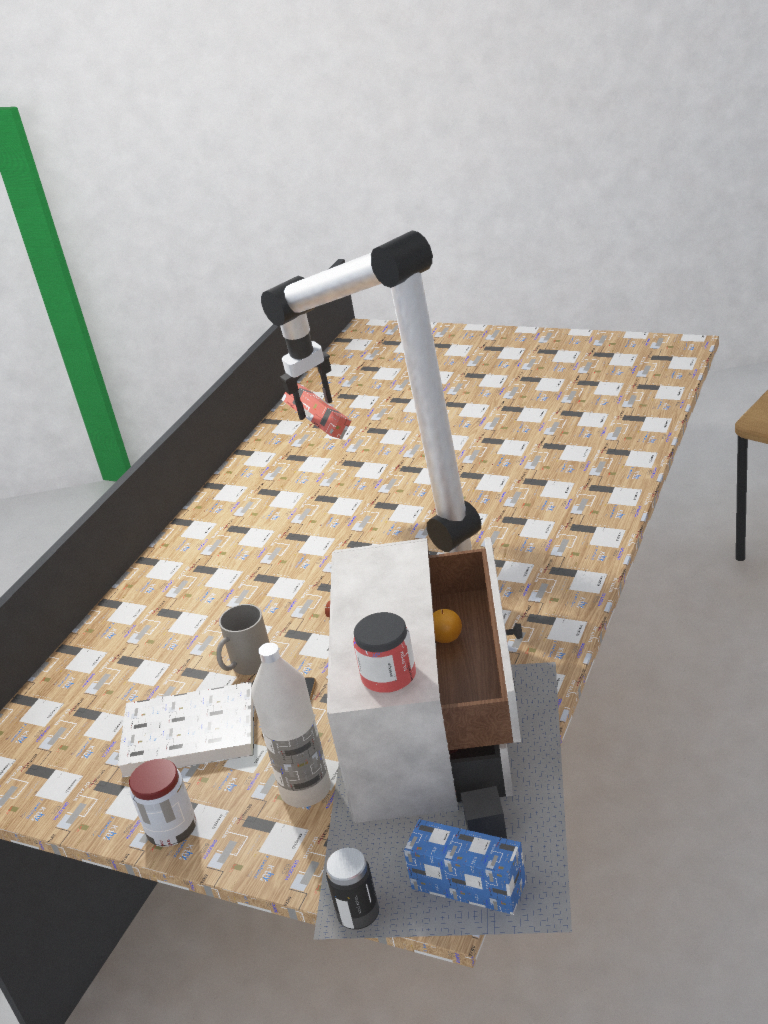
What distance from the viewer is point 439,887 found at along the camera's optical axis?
1.81 m

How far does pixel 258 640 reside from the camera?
2.28 m

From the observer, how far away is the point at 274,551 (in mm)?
2640

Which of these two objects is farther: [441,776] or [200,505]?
[200,505]

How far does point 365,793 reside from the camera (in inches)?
76.13

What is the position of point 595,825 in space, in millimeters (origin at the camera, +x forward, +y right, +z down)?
(2862, 500, 742)

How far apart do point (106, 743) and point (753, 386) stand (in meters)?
2.99

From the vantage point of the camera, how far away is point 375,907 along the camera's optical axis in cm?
179.7

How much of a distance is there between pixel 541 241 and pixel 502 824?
2.73 meters

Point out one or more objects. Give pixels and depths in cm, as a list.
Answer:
- jar (384, 652): 180.8 cm
- box (320, 413): 242.5 cm

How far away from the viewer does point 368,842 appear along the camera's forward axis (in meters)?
1.93

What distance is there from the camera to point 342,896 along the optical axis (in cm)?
175.4

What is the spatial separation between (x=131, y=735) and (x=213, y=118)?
2351 mm

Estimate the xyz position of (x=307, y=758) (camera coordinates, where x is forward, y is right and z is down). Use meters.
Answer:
(1.963, -0.124, 0.400)

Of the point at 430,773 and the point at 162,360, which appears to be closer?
the point at 430,773

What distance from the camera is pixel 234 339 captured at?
168.24 inches

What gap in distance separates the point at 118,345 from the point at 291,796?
2.59 meters

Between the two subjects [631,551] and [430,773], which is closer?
[430,773]
